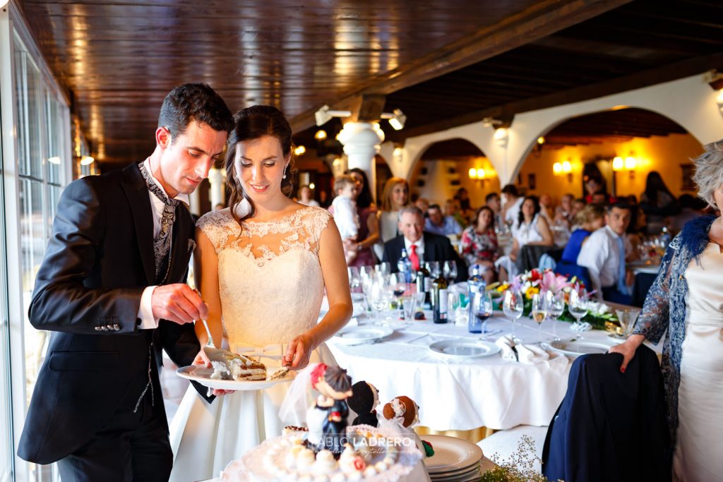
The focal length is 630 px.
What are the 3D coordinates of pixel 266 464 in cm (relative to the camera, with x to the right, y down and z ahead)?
(-18, 42, 118)

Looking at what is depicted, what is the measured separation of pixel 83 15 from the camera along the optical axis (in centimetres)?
399

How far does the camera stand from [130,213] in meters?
1.67

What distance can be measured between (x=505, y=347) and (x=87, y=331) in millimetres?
1794

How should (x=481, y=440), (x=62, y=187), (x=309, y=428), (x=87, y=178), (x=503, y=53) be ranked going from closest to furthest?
(x=309, y=428) → (x=87, y=178) → (x=481, y=440) → (x=62, y=187) → (x=503, y=53)

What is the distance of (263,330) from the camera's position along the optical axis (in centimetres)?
214

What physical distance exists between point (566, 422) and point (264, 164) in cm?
126

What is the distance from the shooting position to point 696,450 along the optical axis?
218 cm

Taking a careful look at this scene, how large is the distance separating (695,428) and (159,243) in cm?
189

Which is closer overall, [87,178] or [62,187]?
[87,178]

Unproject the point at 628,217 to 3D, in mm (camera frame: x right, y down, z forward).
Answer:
(2328, -209, 5512)

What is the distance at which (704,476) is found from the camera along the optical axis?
214 cm

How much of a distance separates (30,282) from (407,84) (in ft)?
13.0

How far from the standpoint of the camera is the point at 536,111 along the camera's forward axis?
10609 millimetres

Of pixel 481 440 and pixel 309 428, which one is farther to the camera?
pixel 481 440

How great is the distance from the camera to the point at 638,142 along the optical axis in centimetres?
1536

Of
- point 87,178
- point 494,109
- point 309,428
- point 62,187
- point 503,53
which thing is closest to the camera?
point 309,428

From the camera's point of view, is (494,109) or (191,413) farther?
(494,109)

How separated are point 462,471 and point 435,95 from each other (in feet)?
30.8

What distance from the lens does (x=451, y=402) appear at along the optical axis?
2664mm

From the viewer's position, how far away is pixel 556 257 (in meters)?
6.54

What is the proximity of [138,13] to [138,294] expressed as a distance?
118 inches

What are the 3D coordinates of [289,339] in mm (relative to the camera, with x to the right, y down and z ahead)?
(-244, 337, 2158)
